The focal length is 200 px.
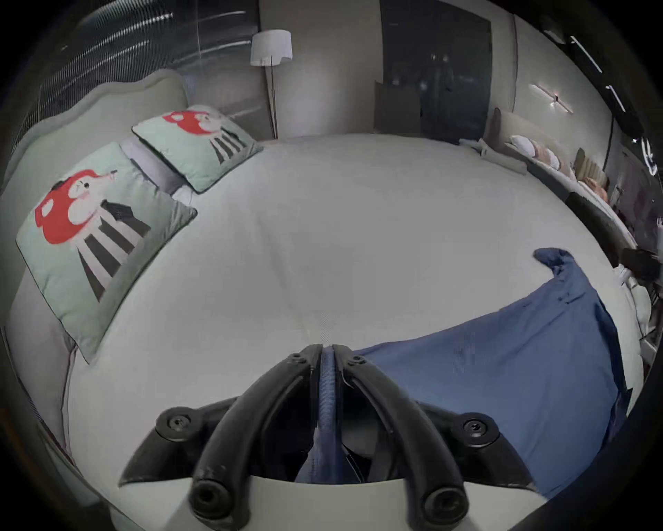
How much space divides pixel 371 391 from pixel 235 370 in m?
0.167

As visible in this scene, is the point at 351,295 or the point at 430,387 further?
the point at 351,295

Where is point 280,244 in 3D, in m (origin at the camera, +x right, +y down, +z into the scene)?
(-0.079, -0.031, 0.293)

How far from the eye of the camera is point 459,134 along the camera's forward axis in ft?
6.128

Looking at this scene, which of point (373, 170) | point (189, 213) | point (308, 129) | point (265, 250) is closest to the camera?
point (265, 250)

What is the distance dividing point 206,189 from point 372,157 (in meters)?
0.529

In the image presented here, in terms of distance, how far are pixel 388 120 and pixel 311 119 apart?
110.2 centimetres

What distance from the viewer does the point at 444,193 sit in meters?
0.385

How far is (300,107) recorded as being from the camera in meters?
1.791

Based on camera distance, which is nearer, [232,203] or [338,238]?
[338,238]

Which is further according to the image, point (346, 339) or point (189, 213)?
point (189, 213)

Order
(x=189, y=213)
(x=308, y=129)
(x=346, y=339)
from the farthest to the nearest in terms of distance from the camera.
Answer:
(x=308, y=129) > (x=189, y=213) > (x=346, y=339)

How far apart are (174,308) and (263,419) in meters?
0.267

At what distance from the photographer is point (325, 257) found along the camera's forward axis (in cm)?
26.7

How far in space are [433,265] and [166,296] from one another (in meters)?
0.402

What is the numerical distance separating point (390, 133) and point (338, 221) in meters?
1.487

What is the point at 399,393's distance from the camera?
0.064 metres

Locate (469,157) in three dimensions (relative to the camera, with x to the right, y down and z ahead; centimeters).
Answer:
(58.9, -46.4, 62.8)

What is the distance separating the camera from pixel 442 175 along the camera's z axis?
45.9cm

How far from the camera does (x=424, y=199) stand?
1.194 ft

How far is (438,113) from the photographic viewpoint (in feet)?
5.663

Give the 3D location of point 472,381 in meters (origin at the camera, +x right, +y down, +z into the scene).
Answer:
(0.131, 0.109, 0.132)

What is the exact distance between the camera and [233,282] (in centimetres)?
24.9
